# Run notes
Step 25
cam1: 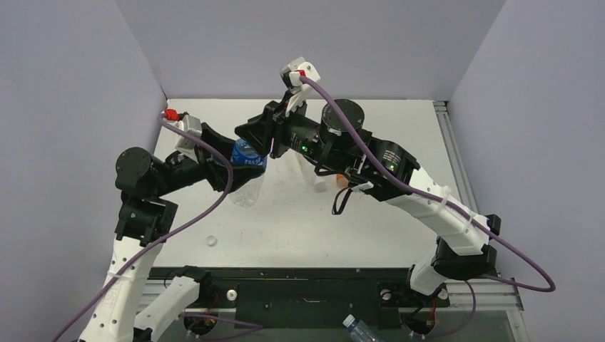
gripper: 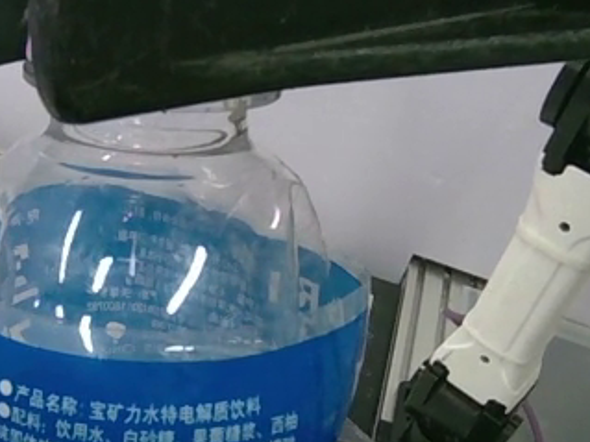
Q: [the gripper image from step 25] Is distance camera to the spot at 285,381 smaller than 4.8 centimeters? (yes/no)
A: no
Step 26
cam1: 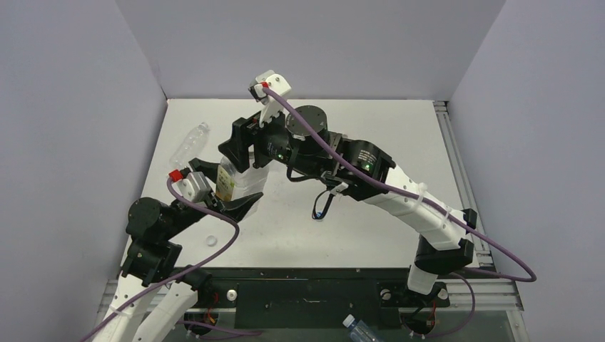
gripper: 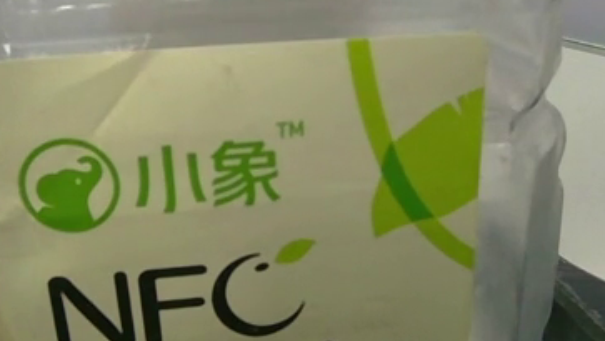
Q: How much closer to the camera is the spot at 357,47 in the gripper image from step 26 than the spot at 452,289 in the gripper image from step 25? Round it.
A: 88 centimeters
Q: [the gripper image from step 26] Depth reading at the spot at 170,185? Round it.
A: 7 centimeters
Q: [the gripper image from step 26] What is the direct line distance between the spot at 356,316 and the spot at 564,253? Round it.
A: 57 centimeters
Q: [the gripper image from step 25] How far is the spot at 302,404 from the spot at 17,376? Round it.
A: 3 centimeters
